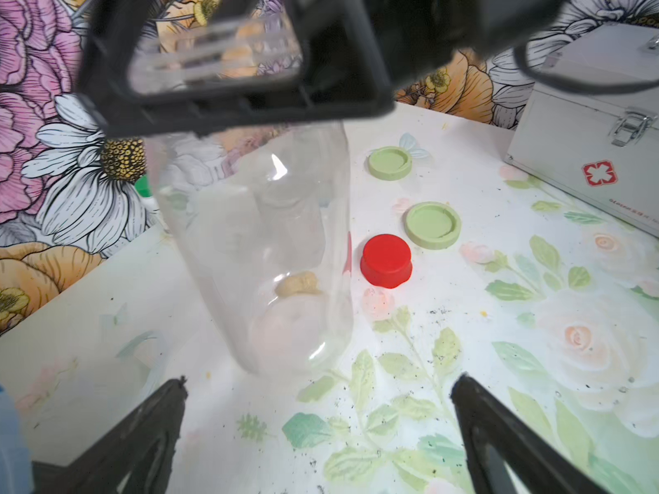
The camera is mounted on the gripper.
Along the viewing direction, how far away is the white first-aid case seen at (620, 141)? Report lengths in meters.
0.356 meters
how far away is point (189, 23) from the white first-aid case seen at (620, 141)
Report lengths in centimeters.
63.7 centimeters
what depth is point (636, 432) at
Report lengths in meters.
0.269 meters
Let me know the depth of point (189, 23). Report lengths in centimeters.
43.2 centimeters
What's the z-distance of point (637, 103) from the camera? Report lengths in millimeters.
330 millimeters
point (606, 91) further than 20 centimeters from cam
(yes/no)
Yes
